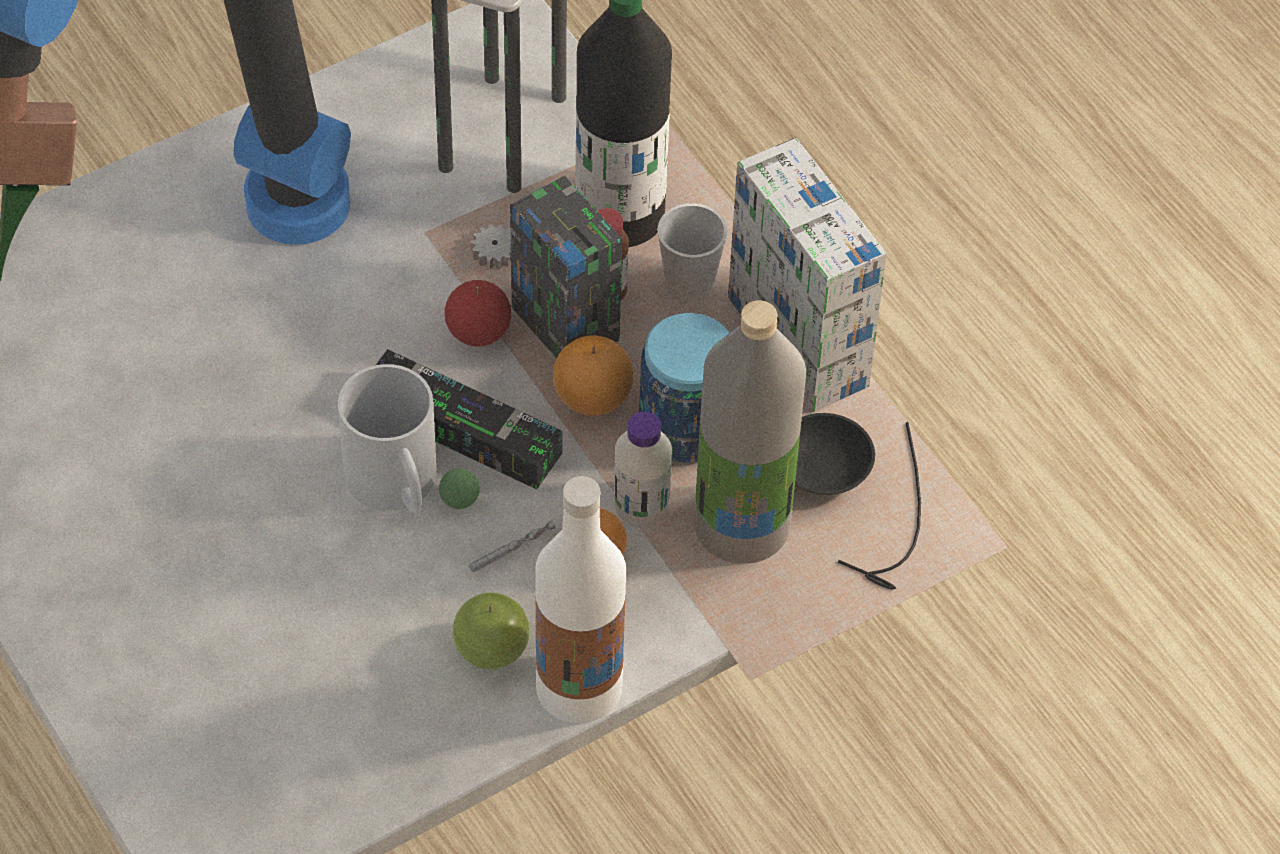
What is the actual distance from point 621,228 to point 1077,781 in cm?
92.6

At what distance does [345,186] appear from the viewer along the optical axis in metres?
3.193

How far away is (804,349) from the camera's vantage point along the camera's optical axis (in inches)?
119.73

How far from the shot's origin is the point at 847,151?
4142 mm

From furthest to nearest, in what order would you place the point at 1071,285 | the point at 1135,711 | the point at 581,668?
the point at 1071,285 > the point at 1135,711 > the point at 581,668

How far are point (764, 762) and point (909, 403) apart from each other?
1.724 feet

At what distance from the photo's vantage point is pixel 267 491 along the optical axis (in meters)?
3.022

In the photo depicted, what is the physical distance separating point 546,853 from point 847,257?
908mm

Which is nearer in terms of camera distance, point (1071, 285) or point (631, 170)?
point (631, 170)

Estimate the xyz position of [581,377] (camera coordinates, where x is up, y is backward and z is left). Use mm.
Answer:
(45, -3029, 54)

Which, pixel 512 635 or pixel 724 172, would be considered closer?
pixel 512 635

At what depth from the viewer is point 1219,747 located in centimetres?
364.4

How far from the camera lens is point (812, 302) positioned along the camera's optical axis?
297.7 centimetres

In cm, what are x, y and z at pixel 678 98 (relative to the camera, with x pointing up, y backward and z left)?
(41.7, -418.8, -4.9)

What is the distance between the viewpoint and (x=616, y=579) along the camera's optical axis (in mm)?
2740

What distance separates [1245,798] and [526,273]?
1.084m

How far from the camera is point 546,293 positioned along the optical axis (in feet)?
10.032
